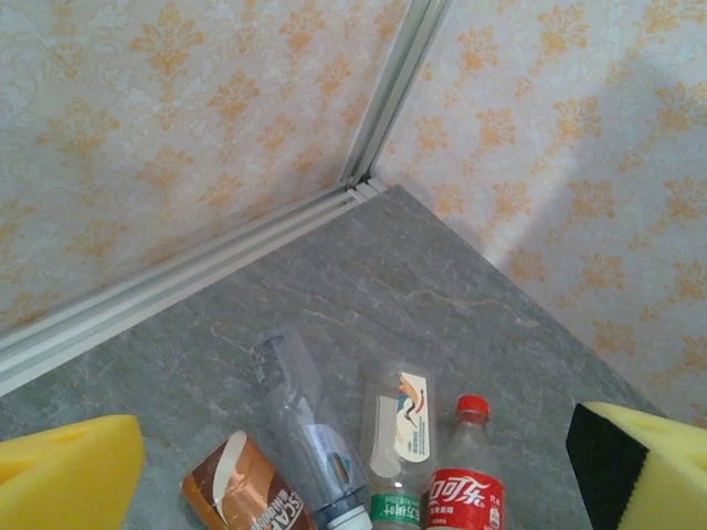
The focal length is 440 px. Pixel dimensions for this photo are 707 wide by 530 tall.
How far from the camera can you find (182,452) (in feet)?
1.159

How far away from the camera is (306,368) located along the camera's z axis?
1.242ft

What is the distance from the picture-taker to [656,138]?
17.34 inches

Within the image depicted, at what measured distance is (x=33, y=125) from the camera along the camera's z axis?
296 millimetres

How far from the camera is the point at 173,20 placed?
1.033 feet

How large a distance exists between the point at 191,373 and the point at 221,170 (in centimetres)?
21.9

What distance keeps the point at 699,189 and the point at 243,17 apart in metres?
0.467

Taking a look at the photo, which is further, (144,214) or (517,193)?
(517,193)

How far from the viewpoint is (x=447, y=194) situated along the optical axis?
630 millimetres

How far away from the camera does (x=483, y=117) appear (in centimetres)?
54.9

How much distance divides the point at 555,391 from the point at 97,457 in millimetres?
541

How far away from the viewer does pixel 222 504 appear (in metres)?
0.291

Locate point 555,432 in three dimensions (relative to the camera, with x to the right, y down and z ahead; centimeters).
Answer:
(23.2, 18.6, 48.2)

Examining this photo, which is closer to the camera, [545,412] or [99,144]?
[99,144]

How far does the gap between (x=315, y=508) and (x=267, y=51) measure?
39.3 cm

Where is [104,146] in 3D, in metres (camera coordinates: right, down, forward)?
(-0.196, -0.097, 0.347)

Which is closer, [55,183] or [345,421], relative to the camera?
[55,183]

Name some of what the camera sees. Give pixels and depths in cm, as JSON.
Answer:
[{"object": "red-labelled bottle", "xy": [470, 486], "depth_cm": 35.1}]
